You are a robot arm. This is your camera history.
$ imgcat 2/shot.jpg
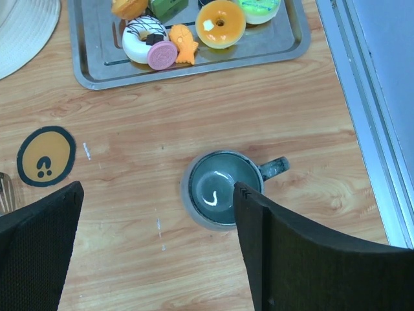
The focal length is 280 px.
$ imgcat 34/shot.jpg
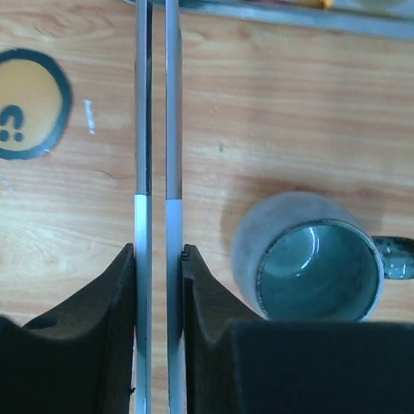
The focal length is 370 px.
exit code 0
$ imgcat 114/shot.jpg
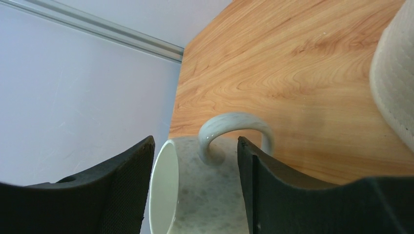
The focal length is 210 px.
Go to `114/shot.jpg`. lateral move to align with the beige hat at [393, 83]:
right 0.10 metres
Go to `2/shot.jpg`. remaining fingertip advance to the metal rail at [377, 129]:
0.20 metres
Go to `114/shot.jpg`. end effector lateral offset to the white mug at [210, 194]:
right 0.01 metres
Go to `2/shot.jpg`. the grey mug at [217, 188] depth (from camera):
0.37 metres
